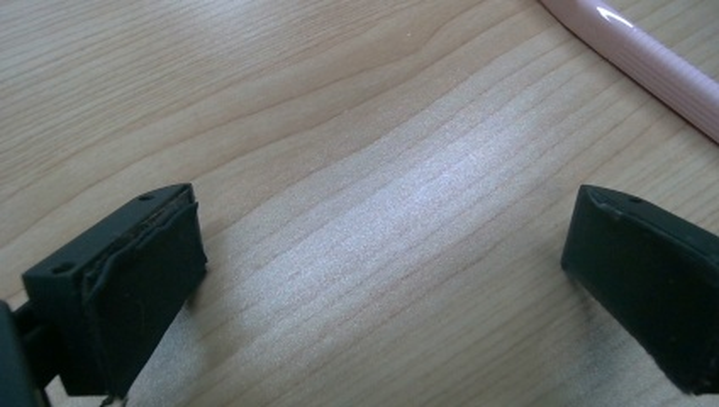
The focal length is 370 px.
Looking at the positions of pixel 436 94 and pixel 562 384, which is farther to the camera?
pixel 436 94

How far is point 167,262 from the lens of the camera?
2.82 inches

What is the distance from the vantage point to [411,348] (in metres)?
0.090

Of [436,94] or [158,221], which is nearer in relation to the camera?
[158,221]

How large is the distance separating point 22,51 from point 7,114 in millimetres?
25

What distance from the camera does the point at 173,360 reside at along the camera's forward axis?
0.088m

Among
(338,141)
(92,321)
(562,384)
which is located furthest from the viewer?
(338,141)

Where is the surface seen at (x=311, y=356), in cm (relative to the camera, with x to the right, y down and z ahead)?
(-1.2, 3.7, 8.9)

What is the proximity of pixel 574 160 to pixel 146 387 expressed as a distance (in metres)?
0.131

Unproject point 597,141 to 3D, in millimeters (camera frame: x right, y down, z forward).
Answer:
(74, -19, 114)

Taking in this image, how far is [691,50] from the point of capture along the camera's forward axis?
128mm

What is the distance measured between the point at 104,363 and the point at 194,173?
6.1cm

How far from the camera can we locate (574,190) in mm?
107

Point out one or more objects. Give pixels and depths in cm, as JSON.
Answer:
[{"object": "toothbrush handle", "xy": [645, 65], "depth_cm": 12.1}]

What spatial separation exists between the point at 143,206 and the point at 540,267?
97 mm

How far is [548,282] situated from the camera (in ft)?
0.318

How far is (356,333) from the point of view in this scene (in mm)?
92

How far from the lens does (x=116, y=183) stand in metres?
0.106
